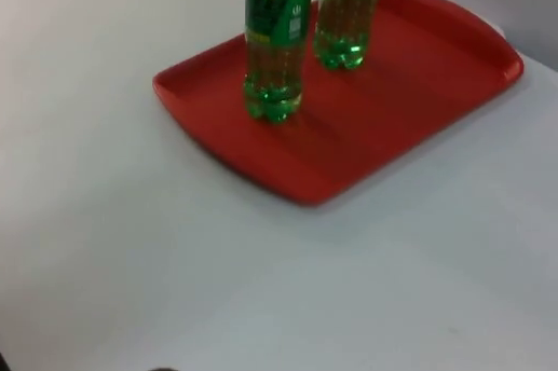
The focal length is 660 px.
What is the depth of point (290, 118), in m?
0.695
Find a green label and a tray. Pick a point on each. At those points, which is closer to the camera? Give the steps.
Green label: pixel (279, 9), depth ≈ 59.3 cm
Tray: pixel (436, 63), depth ≈ 75.7 cm
Comparison: 59.3 < 75.7
Closer to the camera: green label
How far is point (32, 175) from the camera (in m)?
0.646
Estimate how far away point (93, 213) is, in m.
0.611
